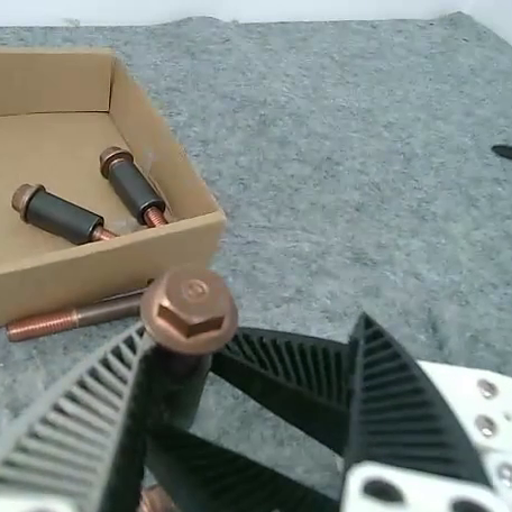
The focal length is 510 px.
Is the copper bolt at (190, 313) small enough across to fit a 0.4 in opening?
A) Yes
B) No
B
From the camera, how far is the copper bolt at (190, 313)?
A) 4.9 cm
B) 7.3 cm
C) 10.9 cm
C
